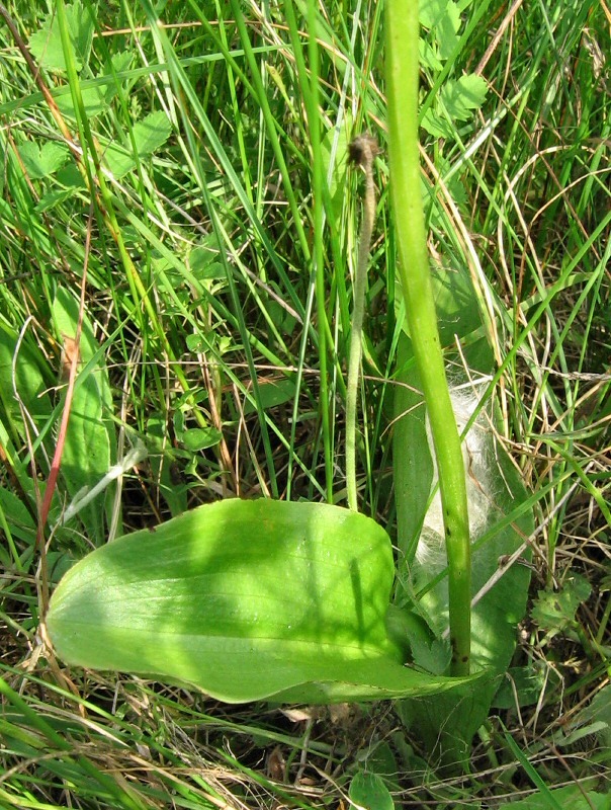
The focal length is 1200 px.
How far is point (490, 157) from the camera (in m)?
0.443
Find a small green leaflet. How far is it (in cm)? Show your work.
Position in the image: (42, 158)
Edge pixels: (22, 160), (67, 156)
Size in the image = sqrt((67 - 22)^2 + (160 - 156)^2) = 45 px
Actual size ≈ 1.4 cm
Distance from the camera = focal length * actual size / size in the image = 1200 * 1.4 / 45 = 37.3 cm
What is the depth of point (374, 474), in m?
0.405
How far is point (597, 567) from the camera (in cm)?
39.3
